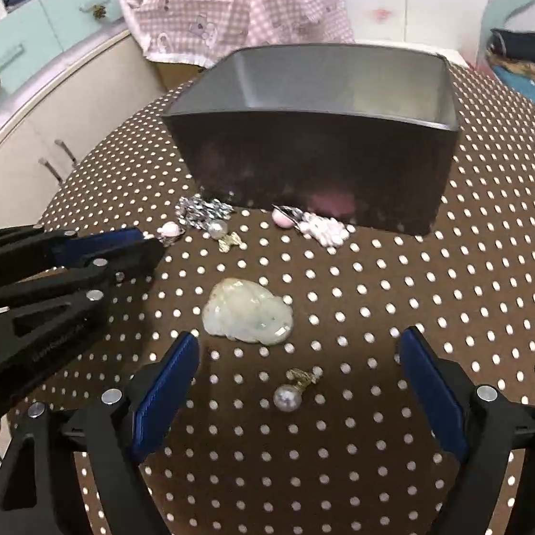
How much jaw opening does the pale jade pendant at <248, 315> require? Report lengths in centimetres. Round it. ~3 centimetres
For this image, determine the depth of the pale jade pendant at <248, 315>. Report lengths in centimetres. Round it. ~13 centimetres
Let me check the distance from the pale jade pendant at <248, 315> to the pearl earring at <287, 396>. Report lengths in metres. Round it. ~0.04 metres
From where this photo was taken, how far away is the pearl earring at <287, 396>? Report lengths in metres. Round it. ~0.11 metres
